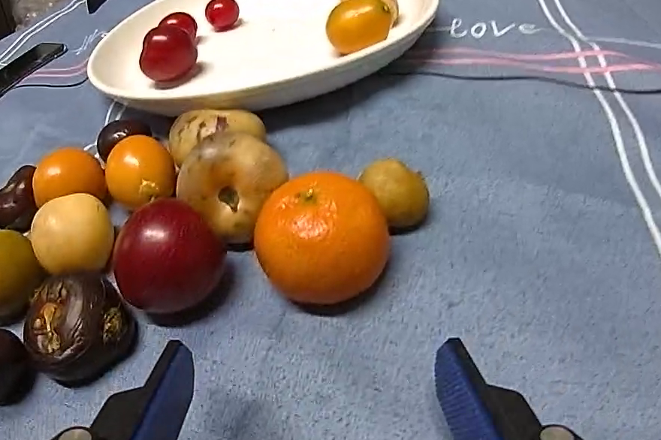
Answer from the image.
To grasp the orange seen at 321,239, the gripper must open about 43mm.
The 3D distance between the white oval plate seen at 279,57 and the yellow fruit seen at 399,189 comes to 171mm.
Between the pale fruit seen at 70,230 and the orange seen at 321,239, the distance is 106mm.
